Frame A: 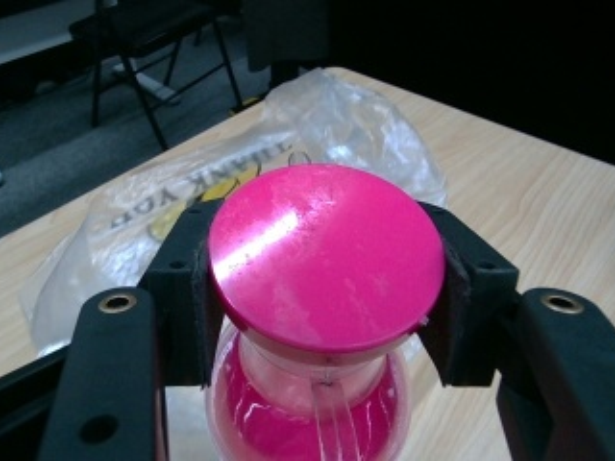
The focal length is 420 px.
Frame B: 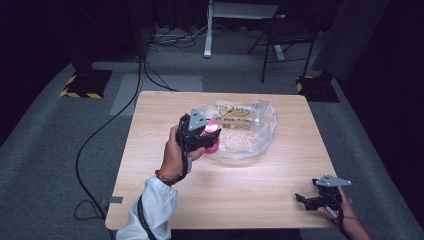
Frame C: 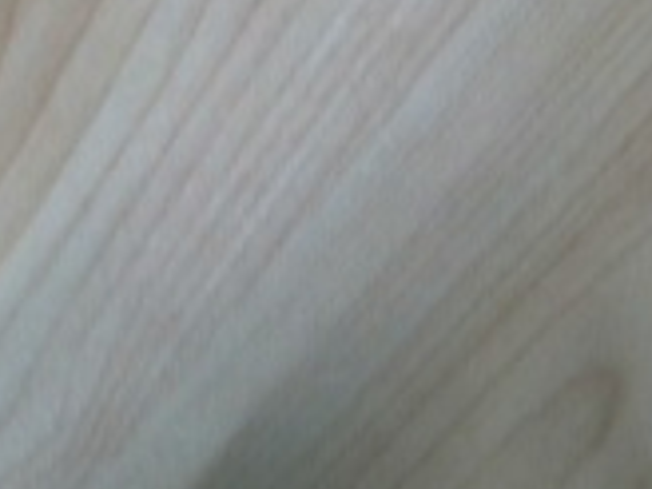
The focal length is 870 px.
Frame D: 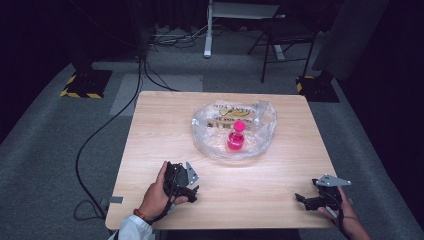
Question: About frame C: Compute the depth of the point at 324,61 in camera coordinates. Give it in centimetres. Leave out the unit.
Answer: 14

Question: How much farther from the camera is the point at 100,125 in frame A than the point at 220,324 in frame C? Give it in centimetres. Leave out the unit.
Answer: 159

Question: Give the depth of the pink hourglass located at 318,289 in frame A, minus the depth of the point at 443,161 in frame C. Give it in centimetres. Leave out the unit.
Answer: -6

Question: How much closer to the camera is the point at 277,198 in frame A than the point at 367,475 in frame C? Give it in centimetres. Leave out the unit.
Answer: 4

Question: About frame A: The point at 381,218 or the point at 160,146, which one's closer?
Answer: point at 381,218

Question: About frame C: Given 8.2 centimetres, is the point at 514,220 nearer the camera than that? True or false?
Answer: false

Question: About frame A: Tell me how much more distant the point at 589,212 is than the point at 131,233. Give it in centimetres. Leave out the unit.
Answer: 11

